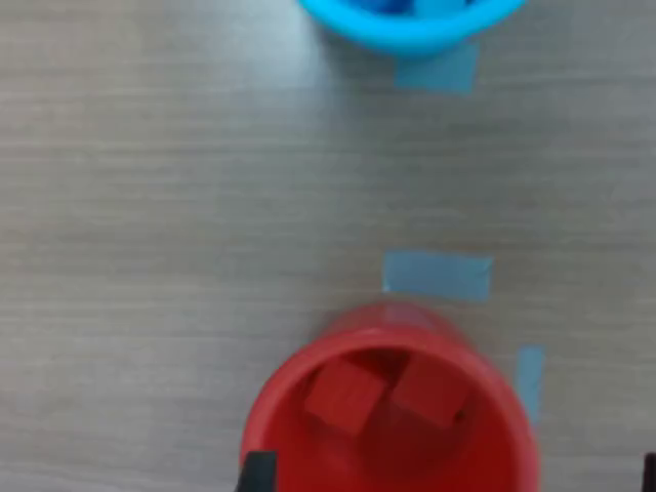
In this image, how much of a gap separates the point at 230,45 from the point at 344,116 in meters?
0.055

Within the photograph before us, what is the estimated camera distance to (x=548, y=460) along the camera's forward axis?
271 mm

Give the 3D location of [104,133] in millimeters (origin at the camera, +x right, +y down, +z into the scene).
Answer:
(-96, -49, 272)

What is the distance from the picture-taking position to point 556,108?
0.815ft

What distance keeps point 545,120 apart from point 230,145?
12.9 centimetres

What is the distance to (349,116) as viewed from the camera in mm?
258

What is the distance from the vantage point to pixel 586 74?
0.245 meters

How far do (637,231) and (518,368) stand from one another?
7.3 centimetres

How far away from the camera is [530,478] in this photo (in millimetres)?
197

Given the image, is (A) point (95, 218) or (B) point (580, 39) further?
(A) point (95, 218)

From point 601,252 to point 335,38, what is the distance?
138 mm

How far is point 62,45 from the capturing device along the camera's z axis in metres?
0.268

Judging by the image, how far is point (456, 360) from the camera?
0.191 metres

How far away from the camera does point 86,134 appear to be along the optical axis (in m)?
0.273

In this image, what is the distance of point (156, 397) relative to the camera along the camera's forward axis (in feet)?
0.946

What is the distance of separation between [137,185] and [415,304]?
0.131m

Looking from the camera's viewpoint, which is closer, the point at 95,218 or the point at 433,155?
the point at 433,155

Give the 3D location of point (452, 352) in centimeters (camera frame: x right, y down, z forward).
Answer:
(3.8, 3.2, 19.1)

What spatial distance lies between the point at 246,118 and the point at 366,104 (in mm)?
51

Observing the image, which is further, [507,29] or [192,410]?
[192,410]

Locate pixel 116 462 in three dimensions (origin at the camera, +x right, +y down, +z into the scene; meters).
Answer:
(-0.099, 0.101, 0.296)
